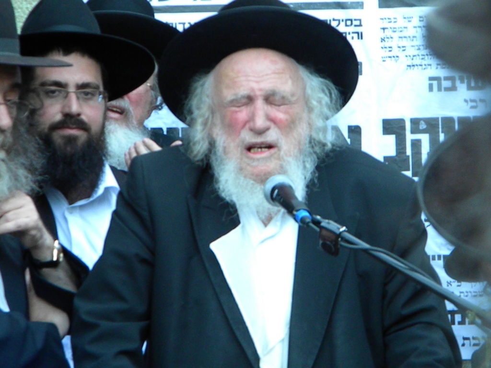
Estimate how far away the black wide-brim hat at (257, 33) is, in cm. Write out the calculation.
Edges: (158, 77), (357, 57)
Actual size: about 34.5 cm
Size in pixels = sqrt((357 - 158)^2 + (77 - 57)^2) = 200 px
Focal length: about 2090 px
Distance = focal length * actual size / size in pixels = 2090 * 34.5 / 200 = 360.5 cm
